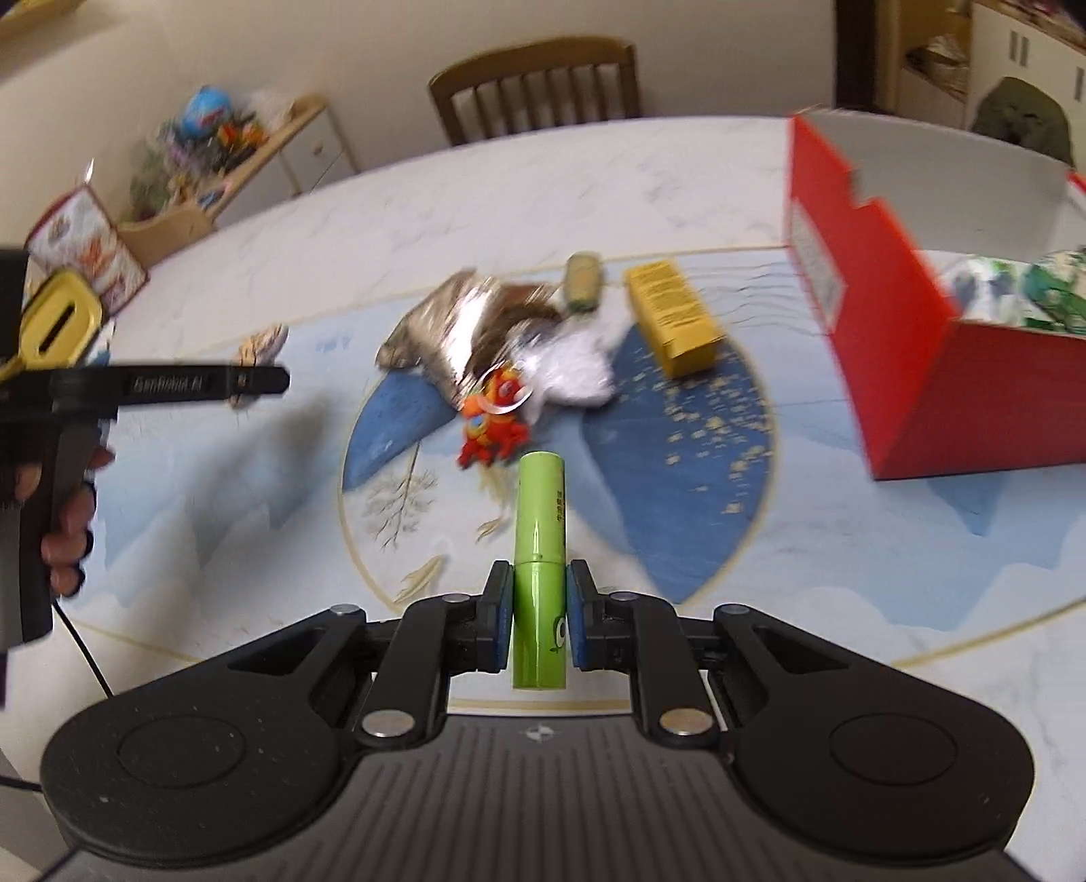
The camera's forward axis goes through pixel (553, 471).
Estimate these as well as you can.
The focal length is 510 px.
**Question:** Estimate the camera-relative 3D coordinates of the green tube. Units: mm. Axes: x right, y down, z forward.
**Answer:** 1, 14, 151

